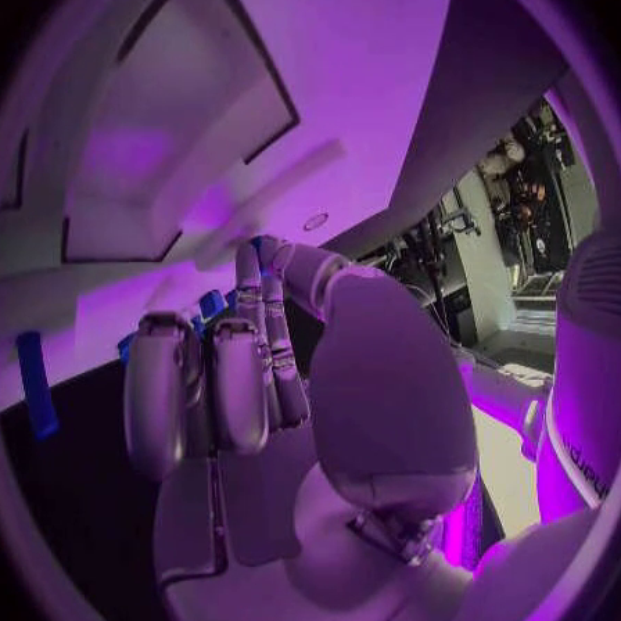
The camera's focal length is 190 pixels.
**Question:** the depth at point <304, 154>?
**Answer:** About 8 centimetres

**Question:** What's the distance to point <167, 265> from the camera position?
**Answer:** About 10 centimetres

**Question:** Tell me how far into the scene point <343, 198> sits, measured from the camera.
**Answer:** About 14 centimetres

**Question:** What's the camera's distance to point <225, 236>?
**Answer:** About 11 centimetres

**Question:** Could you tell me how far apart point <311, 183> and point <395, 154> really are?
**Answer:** About 7 centimetres

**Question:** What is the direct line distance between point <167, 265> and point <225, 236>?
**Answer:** About 4 centimetres

